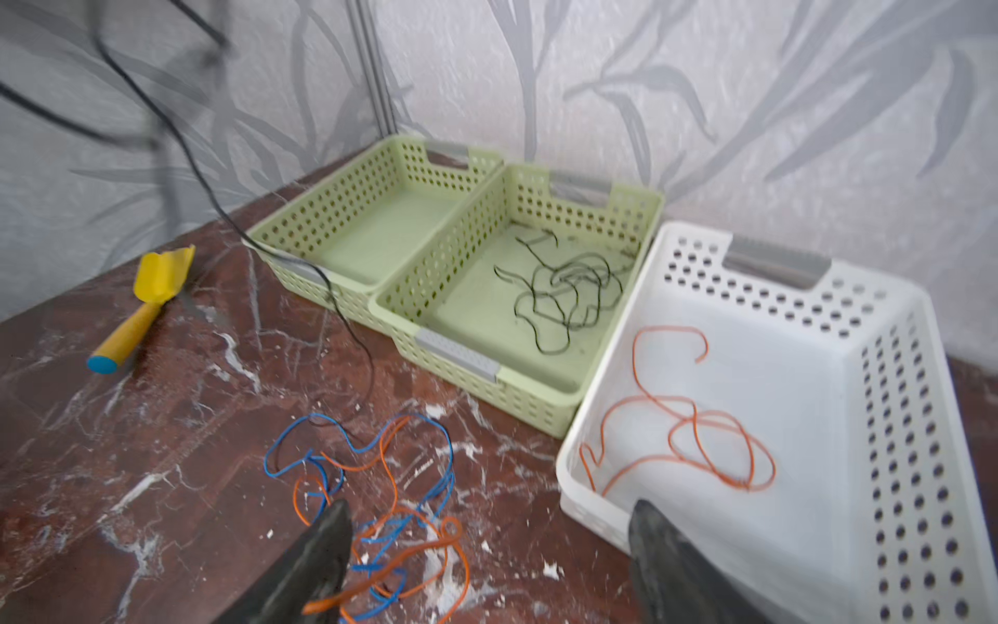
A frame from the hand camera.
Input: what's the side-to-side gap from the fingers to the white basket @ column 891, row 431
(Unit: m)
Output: right: 0.31
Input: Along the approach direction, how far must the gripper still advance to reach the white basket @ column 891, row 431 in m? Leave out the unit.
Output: 0.14
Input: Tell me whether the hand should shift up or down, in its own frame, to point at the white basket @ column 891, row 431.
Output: down
